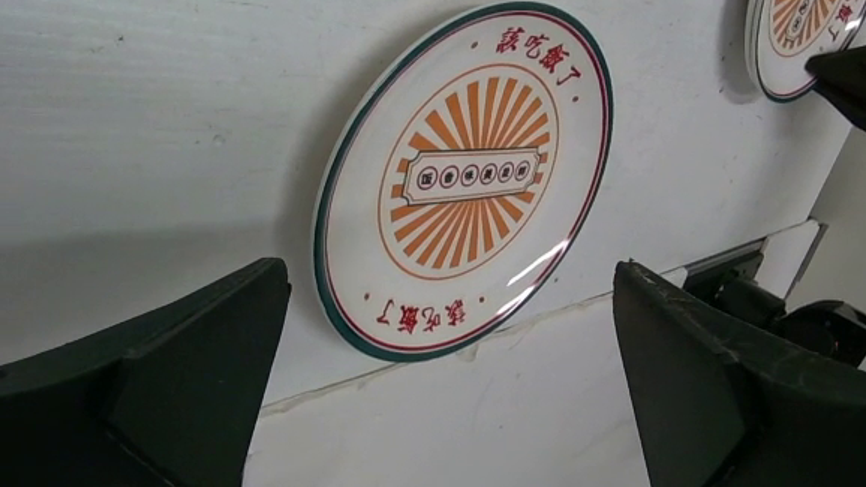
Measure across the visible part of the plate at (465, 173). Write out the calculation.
True span ≈ 17.3 cm
Opposite edges: (353, 343), (571, 16)
Apparent span = sqrt((571 - 353)^2 + (343 - 16)^2) = 393 px
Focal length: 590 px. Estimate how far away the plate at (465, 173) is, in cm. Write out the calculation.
Distance = focal length * true span / apparent span = 590 * 17.3 / 393 = 26.0 cm
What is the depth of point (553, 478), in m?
0.549
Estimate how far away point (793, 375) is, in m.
0.075
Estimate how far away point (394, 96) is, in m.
0.233
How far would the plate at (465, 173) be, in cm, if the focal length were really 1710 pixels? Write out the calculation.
Distance = focal length * true span / apparent span = 1710 * 17.3 / 393 = 75.3 cm
